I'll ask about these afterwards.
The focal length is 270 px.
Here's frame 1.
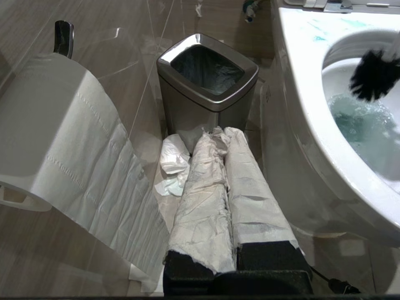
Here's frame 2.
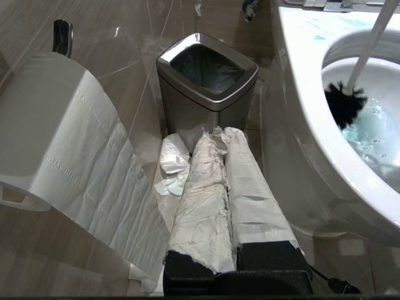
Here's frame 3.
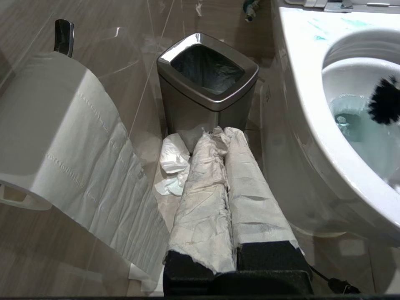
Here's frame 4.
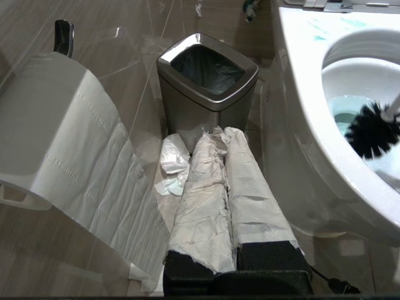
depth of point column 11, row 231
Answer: It's roughly 10.3 inches from the lens.
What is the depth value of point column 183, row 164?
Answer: About 33.3 inches.
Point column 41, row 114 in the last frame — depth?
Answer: That's 7.0 inches.
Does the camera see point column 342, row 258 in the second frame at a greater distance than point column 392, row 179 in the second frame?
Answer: yes
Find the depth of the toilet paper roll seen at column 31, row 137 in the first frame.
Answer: Looks like 6.6 inches.
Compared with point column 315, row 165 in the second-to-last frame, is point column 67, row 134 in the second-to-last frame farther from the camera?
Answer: no
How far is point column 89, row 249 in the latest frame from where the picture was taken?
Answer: It's roughly 16.9 inches from the lens.
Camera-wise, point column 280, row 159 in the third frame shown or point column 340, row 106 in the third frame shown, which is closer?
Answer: Point column 340, row 106 in the third frame shown is in front.
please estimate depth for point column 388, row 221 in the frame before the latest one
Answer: Estimated at 13.7 inches.
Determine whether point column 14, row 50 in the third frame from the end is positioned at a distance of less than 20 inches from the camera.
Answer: yes
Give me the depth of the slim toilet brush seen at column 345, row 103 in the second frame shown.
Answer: The depth is 25.7 inches.
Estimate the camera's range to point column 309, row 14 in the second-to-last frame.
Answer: That's 22.5 inches.
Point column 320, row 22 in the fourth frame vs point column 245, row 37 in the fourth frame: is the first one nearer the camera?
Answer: yes
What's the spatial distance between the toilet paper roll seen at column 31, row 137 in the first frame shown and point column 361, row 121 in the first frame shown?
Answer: My estimate is 27.8 inches.
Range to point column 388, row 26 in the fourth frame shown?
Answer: Estimated at 21.7 inches.
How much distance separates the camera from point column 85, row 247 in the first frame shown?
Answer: The depth is 16.3 inches.
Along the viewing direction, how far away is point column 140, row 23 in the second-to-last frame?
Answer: The depth is 23.3 inches.
